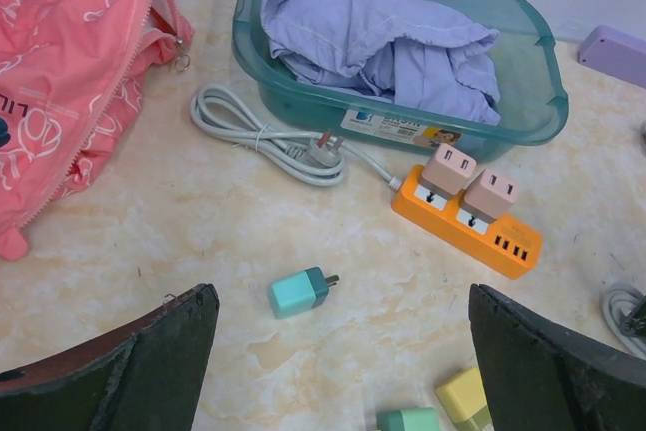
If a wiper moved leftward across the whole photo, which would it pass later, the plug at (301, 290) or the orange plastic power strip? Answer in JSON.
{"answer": "the plug"}
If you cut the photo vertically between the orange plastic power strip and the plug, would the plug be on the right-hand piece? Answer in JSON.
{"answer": "no"}
